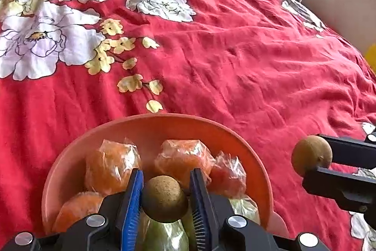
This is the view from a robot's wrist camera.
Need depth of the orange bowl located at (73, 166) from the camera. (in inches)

5.9in

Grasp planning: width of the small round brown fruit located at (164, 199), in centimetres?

2.1cm

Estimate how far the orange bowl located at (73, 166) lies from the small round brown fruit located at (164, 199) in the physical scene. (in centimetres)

7.8cm

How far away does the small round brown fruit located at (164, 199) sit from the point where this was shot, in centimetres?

10.3cm

